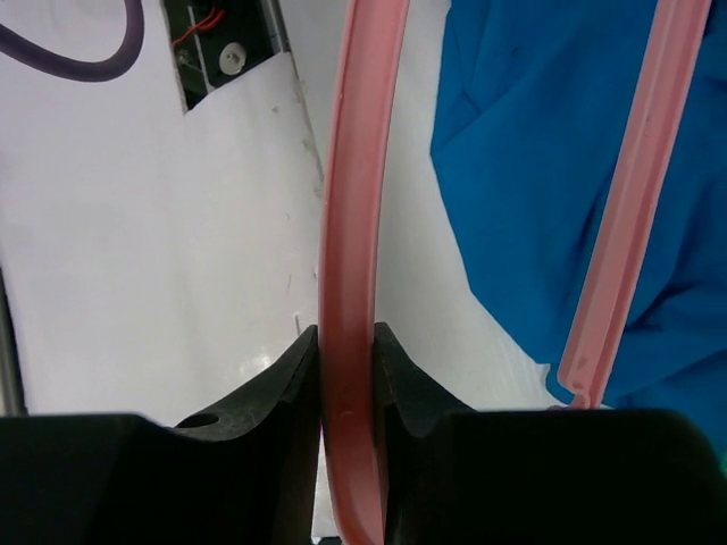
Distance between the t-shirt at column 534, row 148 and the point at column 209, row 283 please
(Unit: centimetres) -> ~30.2 cm
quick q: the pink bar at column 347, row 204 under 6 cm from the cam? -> No.
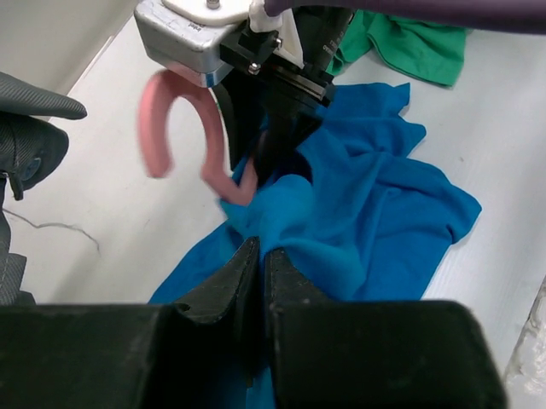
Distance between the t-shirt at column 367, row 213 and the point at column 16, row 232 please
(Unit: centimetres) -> ~49.8 cm
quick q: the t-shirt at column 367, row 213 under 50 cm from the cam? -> Yes.
